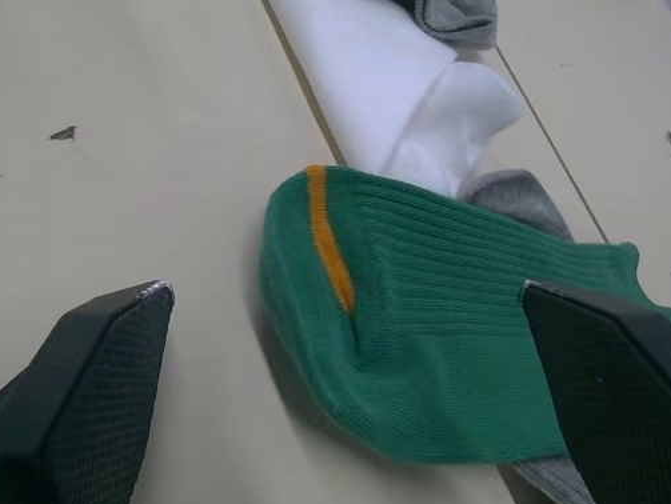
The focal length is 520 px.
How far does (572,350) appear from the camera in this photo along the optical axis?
0.086 m

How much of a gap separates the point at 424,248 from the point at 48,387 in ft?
0.355

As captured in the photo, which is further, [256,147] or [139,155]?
[256,147]

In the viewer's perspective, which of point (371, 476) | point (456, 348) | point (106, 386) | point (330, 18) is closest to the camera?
point (106, 386)

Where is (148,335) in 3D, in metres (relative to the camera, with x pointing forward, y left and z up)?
(0.087, 0.032, -0.014)

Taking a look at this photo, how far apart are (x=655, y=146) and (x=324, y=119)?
26.7 centimetres

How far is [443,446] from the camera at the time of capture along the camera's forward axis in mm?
130

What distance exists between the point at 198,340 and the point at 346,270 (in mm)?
43

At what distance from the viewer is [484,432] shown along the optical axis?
0.455 ft

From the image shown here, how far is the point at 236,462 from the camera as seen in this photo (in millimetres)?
107

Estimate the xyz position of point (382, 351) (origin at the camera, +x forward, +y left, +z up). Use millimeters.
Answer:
(131, -11, -25)

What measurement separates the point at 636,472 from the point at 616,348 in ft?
0.053

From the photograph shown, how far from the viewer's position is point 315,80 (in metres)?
0.164

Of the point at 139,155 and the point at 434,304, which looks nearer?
the point at 139,155

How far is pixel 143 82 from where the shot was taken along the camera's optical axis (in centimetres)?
13.4

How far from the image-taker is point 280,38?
0.173 m

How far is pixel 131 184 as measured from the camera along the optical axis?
12.0 centimetres

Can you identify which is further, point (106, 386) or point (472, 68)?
point (472, 68)

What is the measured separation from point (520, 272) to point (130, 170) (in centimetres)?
12.3

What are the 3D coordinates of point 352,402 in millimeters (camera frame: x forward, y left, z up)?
(113, -4, -32)

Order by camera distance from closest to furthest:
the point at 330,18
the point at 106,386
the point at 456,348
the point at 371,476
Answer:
the point at 106,386 < the point at 371,476 < the point at 456,348 < the point at 330,18

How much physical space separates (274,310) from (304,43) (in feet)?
0.311

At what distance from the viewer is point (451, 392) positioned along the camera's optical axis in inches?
5.40
